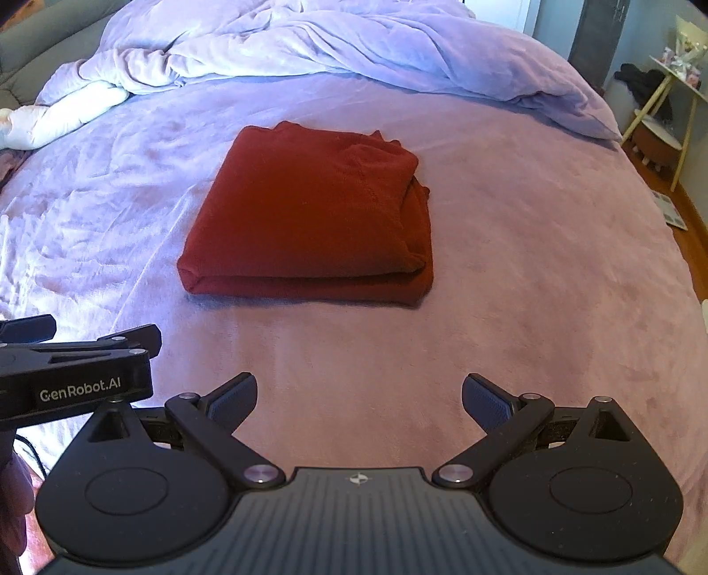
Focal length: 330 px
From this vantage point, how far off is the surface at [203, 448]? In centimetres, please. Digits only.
6.2

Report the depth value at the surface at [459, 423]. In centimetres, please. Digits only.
22.8

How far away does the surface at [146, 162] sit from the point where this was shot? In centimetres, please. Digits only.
43.9

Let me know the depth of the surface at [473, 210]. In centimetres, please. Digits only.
35.2

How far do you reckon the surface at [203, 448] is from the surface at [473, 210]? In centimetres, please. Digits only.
35.9

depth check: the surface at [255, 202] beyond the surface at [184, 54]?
no

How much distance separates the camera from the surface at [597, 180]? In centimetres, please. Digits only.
40.8

